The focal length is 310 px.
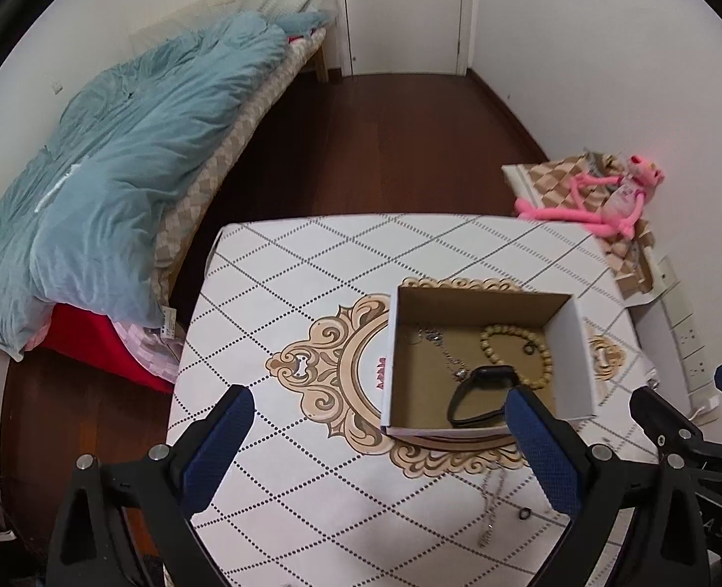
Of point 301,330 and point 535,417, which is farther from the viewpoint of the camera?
point 301,330

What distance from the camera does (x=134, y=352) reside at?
0.411 metres

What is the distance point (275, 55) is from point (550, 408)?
3.950 ft

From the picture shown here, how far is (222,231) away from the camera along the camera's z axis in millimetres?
433

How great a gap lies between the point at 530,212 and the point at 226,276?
0.698 meters

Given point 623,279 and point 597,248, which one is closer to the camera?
point 597,248

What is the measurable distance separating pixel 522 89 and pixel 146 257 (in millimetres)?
1670

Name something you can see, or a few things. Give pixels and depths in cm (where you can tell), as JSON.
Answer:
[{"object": "chain", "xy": [491, 509]}, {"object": "wristband", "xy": [481, 396], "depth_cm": 27.0}, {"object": "box", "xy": [391, 358], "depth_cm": 22.9}, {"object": "bead bracelet", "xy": [516, 358]}]

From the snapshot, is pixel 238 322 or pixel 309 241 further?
pixel 309 241

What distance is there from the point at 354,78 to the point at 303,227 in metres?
2.070

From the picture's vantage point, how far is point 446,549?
0.645 ft

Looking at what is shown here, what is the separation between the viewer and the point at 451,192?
3.580 ft

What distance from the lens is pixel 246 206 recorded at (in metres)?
1.131

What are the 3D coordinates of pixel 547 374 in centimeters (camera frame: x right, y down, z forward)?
(19.1, 8.4, 26.7)

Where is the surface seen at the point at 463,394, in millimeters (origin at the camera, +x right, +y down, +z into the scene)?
(99, 98, 274)

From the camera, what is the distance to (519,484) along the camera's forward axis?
220 millimetres

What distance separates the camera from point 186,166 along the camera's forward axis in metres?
0.468

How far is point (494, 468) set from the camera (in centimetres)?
23.3
